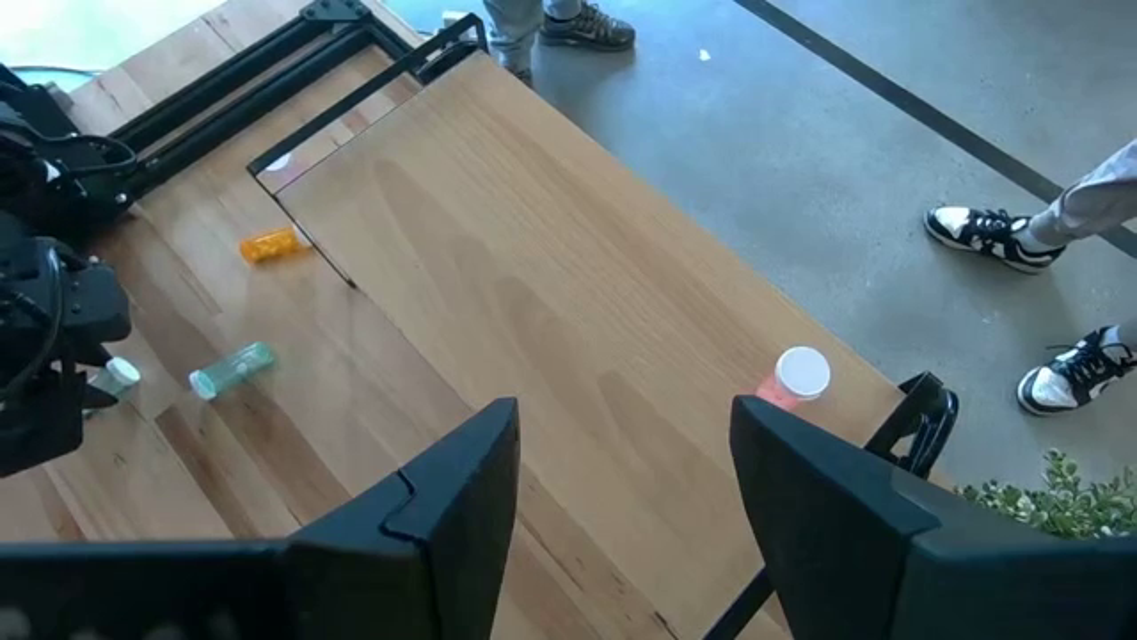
Question: If the bottle at pixel x=238, y=365 were turned to face away from the white cap at pixel x=803, y=365, which way would it face in the image, left or right?
Answer: Left.

Question: A point further along the ray from the white cap at pixel x=803, y=365 past the bottle at pixel x=238, y=365 lies on which side of the bottle at pixel x=238, y=365, right or left?
Answer: Left.

Question: If you set aside whichever of the white cap at pixel x=803, y=365 and the bottle at pixel x=238, y=365 is farther from the camera, is the bottle at pixel x=238, y=365 what remains?
Answer: No.

Question: In a depth image where larger numbers mean farther from the camera, which would have the smaller value, the bottle at pixel x=238, y=365 or the white cap at pixel x=803, y=365?
Answer: The white cap.

